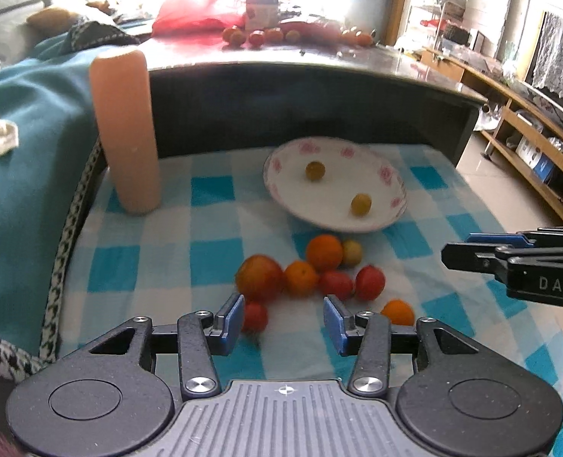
Report the depth difference of the point at 363,1 with respect to the point at 126,112. (Unit: cm) Roughly is fine. Say it as you would aloud.

One hundred eighty-one centimetres

What depth does the camera see the point at 484,321 at in cm? Roughly is fine. Say it as you would aloud.

Twenty-five centimetres

Could you estimate how far the point at 273,45 is from the camera in cm? Roughly is fine. Say it as you would aloud.

Forty-two centimetres

Length of the straight line joining the point at 452,65 and the point at 484,321 in cm? Roughly is fine. Say it as you would aloud.

One hundred seventy centimetres

